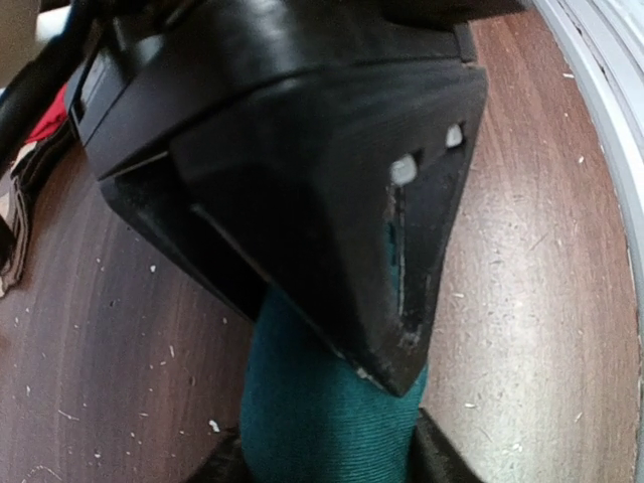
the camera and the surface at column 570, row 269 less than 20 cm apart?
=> Yes
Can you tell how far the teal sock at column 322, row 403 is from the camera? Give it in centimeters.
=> ~6.5 cm
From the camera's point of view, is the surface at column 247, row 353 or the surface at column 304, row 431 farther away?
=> The surface at column 247, row 353
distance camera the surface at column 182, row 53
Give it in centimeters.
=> ~2.8 cm
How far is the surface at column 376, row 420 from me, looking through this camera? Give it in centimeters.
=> ~6.9 cm
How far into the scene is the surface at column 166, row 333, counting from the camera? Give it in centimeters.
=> ~12.2 cm
